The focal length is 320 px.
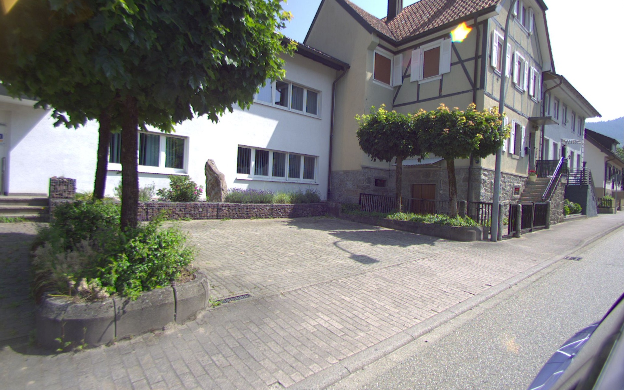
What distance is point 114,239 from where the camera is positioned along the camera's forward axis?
3.30 meters

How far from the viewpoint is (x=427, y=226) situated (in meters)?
9.51

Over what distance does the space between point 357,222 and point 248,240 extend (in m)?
5.08

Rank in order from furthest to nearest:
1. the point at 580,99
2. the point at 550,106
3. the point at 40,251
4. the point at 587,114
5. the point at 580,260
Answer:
the point at 587,114 → the point at 580,99 → the point at 550,106 → the point at 580,260 → the point at 40,251

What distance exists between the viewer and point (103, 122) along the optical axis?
5173mm

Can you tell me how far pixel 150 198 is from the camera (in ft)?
29.9

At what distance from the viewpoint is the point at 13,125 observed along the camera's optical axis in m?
7.85

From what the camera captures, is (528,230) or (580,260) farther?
(528,230)

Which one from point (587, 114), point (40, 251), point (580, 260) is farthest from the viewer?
point (587, 114)

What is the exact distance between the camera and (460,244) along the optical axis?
7.96 m

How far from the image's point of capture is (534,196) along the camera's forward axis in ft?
46.1

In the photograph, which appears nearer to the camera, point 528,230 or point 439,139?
point 439,139

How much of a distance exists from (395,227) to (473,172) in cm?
399

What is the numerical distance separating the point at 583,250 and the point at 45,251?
1161 centimetres

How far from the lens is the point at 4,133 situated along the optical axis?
25.9 ft

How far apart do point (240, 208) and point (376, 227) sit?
436 cm

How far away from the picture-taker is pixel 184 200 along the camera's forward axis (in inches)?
384

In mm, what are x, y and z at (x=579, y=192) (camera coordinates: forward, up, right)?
(18746, -63, 15791)

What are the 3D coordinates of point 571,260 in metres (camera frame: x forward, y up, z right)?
(7.27, -1.50, 5.94)

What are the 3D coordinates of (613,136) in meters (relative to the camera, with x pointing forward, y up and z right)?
(31.75, 5.24, 30.04)

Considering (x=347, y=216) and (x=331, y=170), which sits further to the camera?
(x=331, y=170)

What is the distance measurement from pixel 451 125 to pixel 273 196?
6.83m

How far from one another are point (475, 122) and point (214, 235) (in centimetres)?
708
